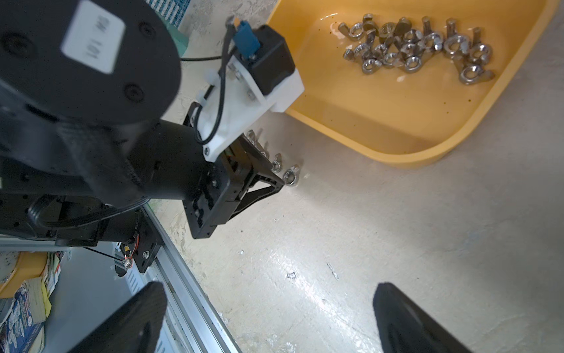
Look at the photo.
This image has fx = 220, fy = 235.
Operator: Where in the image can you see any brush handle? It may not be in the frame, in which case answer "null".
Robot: null
